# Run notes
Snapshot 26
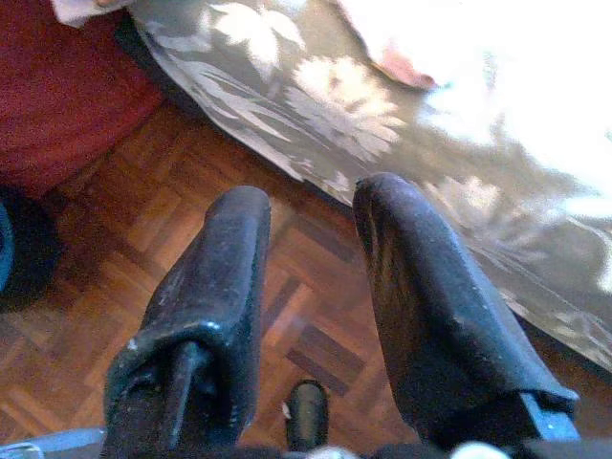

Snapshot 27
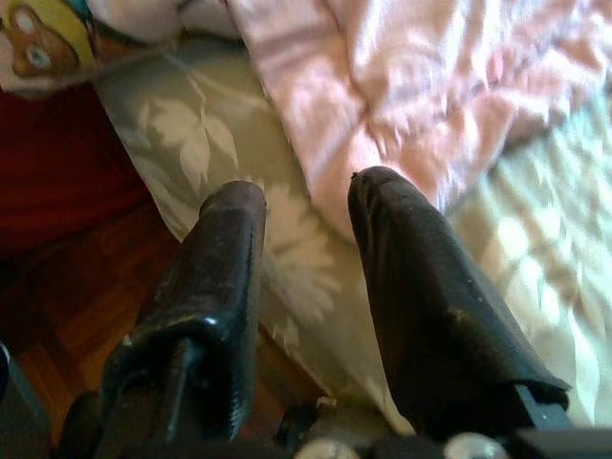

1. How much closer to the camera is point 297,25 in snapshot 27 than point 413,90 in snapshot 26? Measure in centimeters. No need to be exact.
6 centimeters
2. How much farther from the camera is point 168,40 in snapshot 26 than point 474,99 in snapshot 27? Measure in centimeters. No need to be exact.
17 centimeters
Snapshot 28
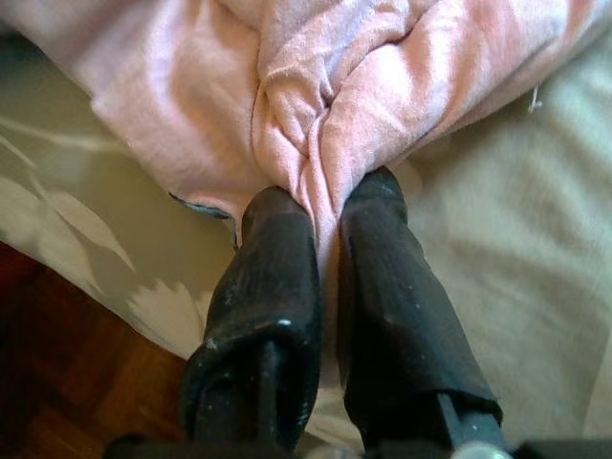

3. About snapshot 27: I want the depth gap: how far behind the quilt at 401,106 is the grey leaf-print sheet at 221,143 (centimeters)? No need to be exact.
approx. 4 centimeters
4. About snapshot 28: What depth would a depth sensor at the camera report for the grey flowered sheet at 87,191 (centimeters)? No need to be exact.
approx. 12 centimeters
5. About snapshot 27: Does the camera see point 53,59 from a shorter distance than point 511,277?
no
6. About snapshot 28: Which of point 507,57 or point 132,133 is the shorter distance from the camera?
point 507,57
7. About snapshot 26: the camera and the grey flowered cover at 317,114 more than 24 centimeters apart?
yes
